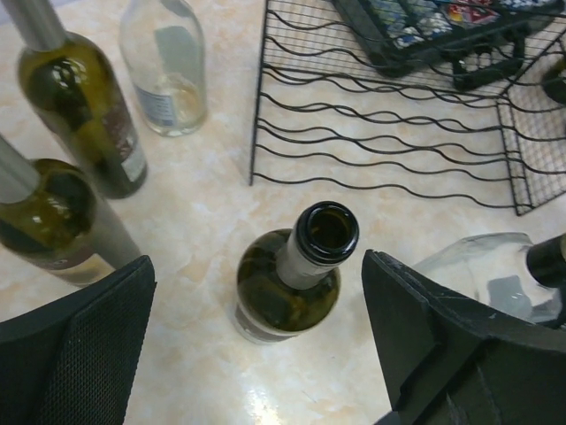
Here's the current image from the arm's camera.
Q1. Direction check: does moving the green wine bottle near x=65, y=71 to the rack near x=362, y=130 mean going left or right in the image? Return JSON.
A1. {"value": "right"}

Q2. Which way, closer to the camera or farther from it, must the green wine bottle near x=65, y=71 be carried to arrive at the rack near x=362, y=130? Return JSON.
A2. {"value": "farther"}

